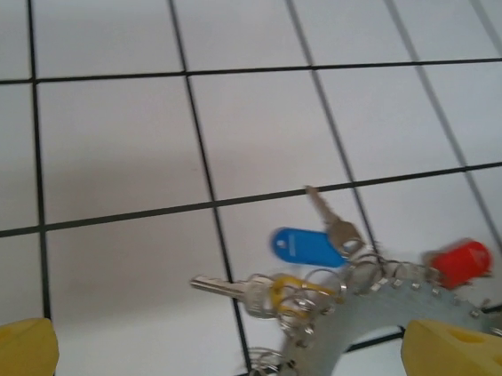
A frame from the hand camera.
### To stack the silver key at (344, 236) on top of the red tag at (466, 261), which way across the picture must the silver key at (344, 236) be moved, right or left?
right

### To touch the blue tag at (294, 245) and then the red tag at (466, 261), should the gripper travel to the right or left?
right

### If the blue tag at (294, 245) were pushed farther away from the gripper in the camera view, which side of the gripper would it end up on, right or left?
right

